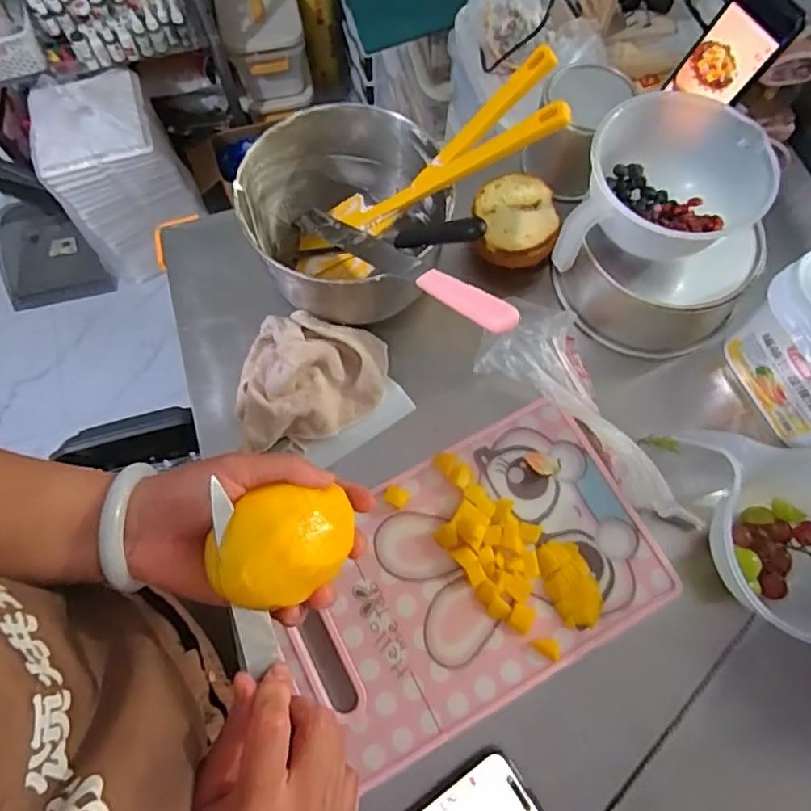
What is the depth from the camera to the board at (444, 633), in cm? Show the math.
Edge pixels: (295, 684), (616, 484)
Actual span across the view: about 35.3 cm
Span in the image = sqrt((616 - 295)^2 + (684 - 484)^2) = 378 px
Focal length: about 580 px
Depth = focal length * actual span / span in the image = 580 * 35.3 / 378 = 54.2 cm
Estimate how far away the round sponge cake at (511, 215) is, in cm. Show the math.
Edge pixels: (515, 173), (515, 269)
Actual span across the view: about 10.7 cm
Span in the image = 269 - 173 = 96 px
Depth = focal length * actual span / span in the image = 580 * 10.7 / 96 = 64.6 cm
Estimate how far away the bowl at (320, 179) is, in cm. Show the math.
Edge pixels: (344, 102), (344, 325)
Actual span across the view: about 22.9 cm
Span in the image = 325 - 102 = 223 px
Depth = focal length * actual span / span in the image = 580 * 22.9 / 223 = 59.6 cm
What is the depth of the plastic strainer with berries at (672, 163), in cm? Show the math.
Edge pixels: (554, 265), (766, 134)
Actual span across the view: about 23.5 cm
Span in the image = sqrt((766 - 554)^2 + (265 - 134)^2) = 249 px
Depth = focal length * actual span / span in the image = 580 * 23.5 / 249 = 54.7 cm
